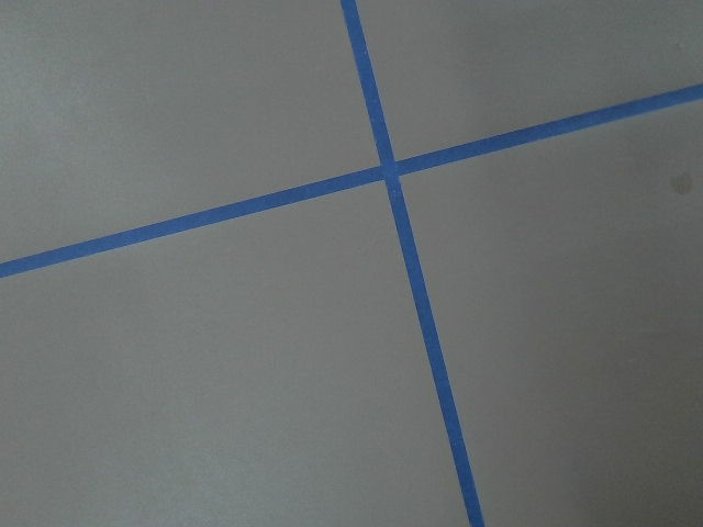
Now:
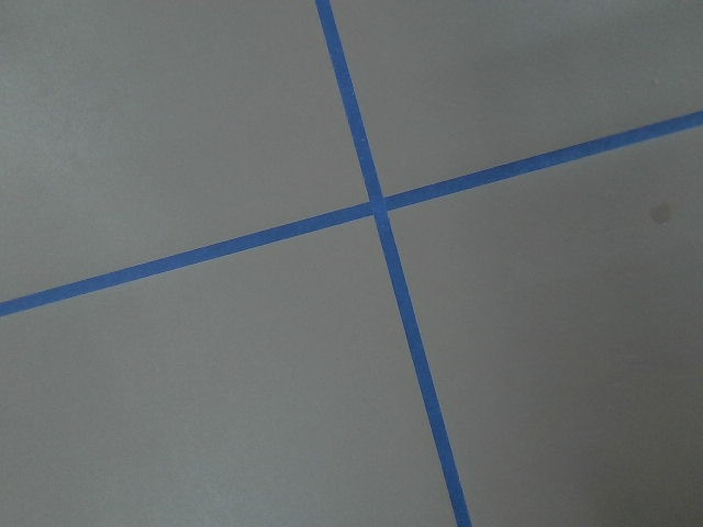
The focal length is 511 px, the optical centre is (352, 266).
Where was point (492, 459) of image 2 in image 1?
[502, 435]
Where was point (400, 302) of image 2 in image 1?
[410, 271]
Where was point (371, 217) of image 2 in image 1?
[382, 182]
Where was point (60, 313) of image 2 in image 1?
[57, 276]
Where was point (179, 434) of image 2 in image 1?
[178, 403]
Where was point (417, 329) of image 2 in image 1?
[427, 300]
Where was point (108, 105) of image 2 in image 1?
[109, 60]
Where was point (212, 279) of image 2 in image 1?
[215, 244]
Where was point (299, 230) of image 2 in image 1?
[306, 194]
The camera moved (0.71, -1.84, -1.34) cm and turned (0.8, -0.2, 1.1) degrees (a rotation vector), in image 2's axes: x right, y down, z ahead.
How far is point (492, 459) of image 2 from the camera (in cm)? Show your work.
Same point in image 1: (502, 435)
Lens distortion: small
Corrected for the turn = (502, 435) rotated by (-0.8, 0.2, -1.1) degrees = (508, 440)
Disparity in y = 440 - 459 = -19 px
Pixels from centre = 440 - 266 = 174 px
Depth = (focal length * move down - pixels from centre * move ahead) / disparity = (511 * (-1.84) - 174 * (-1.34)) / (-19) = (-940.24 - (-233.16)) / (-19) = -707.08 / (-19) = 37.2 cm
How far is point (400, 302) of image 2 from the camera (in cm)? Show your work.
Same point in image 1: (410, 271)
Lens distortion: small
Corrected for the turn = (410, 271) rotated by (-0.8, 0.2, -1.1) degrees = (412, 277)
Disparity in y = 277 - 302 = -25 px
Pixels from centre = 277 - 266 = 11 px
Depth = (focal length * move down - pixels from centre * move ahead) / disparity = (511 * (-1.84) - 11 * (-1.34)) / (-25) = (-940.24 - (-14.74)) / (-25) = -925.5 / (-25) = 37.0 cm
